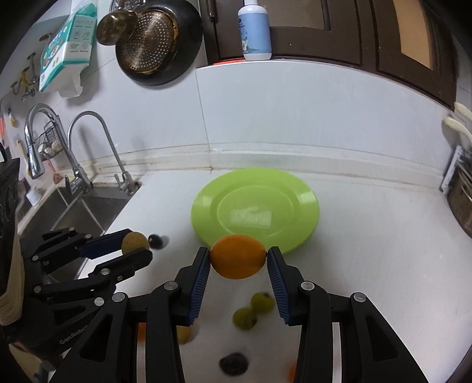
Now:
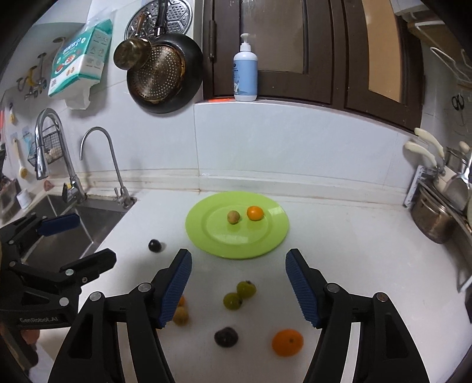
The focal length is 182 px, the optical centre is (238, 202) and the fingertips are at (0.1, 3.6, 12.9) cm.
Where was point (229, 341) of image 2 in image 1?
[237, 369]
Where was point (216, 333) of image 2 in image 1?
[222, 359]
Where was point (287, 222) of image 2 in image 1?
[317, 206]
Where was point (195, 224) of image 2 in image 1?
[204, 211]
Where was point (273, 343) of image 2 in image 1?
[289, 373]
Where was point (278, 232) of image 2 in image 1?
[307, 219]
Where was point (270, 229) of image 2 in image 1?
[296, 215]
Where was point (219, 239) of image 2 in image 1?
[233, 228]
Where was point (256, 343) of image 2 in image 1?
[269, 371]
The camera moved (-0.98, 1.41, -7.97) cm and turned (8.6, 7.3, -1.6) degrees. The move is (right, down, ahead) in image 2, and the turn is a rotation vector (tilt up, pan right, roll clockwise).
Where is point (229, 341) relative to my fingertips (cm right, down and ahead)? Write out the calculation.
Match in image 1: (237, 369)
Lens distortion: too large to triangulate
Depth ≈ 17.8 cm
Right of the camera ≈ -1.1 cm
Down from the camera ≈ 17.2 cm
Offset = (right, down, depth) − fingertips = (-1.1, 17.2, 17.8) − (0.1, 3.6, 12.9) = (-1.2, 13.6, 4.9) cm
Between the fingers? no
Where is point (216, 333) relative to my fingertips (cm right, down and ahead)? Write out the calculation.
Match in image 1: (222, 359)
Lens distortion: too large to triangulate
Depth ≈ 18.8 cm
Right of the camera ≈ -2.7 cm
Down from the camera ≈ 16.7 cm
Offset = (right, down, depth) − fingertips = (-2.7, 16.7, 18.8) − (0.1, 3.6, 12.9) = (-2.8, 13.1, 5.9) cm
Between the fingers? no
